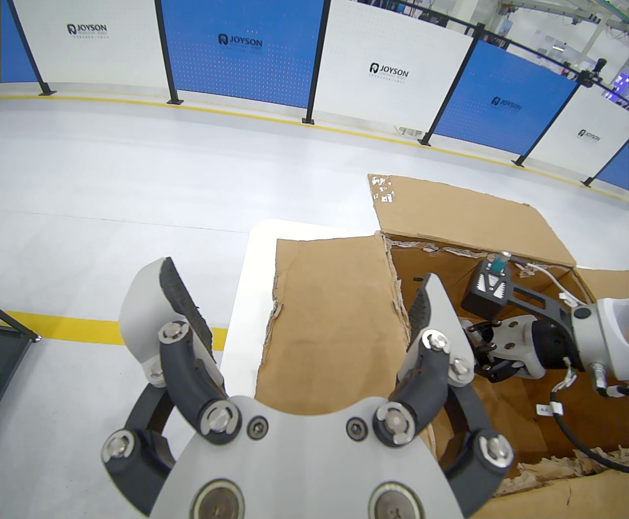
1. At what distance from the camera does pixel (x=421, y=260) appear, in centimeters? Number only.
32
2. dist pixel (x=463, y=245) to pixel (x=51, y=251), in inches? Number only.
64
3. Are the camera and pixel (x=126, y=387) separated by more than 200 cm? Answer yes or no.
no
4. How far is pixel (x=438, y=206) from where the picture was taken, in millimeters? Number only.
326
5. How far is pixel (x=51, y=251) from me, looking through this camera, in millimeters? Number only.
1054
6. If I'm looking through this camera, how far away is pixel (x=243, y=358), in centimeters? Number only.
31
